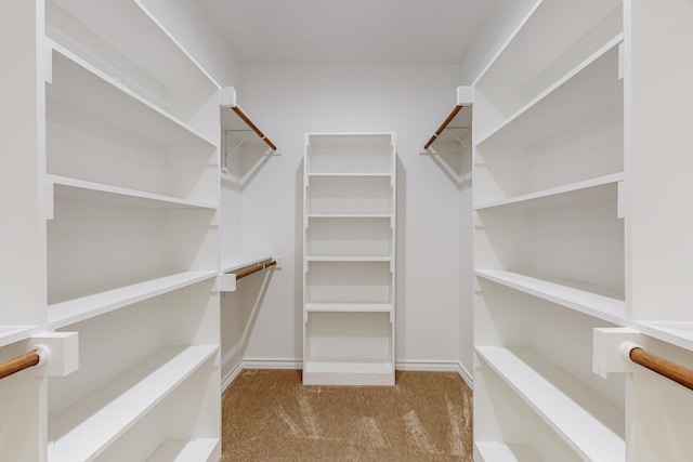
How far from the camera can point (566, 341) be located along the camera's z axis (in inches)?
53.7

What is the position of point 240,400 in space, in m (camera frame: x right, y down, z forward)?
(-0.70, 1.12, 2.25)

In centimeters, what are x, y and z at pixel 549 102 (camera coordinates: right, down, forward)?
(67, -43, 113)

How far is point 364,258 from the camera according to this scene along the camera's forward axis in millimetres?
2502

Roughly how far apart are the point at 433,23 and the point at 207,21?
1.46 meters

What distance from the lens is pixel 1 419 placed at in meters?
0.73

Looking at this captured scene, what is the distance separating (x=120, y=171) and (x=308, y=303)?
1590 millimetres

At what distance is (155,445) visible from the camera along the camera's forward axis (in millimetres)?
1559

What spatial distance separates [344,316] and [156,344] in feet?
4.67

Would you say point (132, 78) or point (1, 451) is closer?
point (1, 451)

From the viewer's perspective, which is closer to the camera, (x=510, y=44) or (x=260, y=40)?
(x=510, y=44)

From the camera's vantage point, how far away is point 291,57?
269cm

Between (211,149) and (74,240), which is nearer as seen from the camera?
(74,240)

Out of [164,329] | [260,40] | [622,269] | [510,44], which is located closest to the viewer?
[622,269]

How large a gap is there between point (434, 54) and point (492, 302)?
6.42ft

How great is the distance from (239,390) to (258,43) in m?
2.51

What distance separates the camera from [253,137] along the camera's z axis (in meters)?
2.66

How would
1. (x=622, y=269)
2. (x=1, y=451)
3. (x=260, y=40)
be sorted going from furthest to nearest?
(x=260, y=40) > (x=622, y=269) > (x=1, y=451)

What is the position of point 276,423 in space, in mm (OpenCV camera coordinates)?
(-407, 1124, 1985)

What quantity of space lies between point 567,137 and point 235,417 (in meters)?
2.26

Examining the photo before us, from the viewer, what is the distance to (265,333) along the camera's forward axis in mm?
2789

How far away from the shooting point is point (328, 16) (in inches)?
86.2

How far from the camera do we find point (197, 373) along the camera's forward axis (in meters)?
1.63
